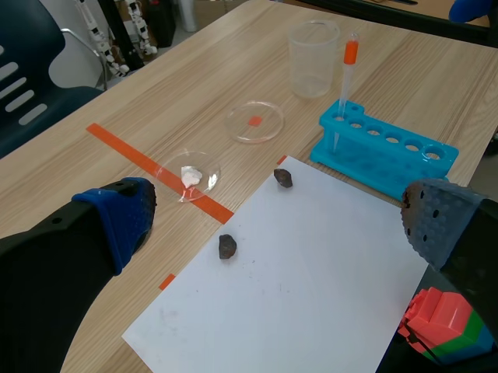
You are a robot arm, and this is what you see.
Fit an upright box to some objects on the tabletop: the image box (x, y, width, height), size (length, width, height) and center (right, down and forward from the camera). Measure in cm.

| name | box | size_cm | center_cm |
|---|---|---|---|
| blue test tube rack | [310, 100, 149, 100] | [15.0, 7.8, 7.4] | [15.9, -4.6, 37.1] |

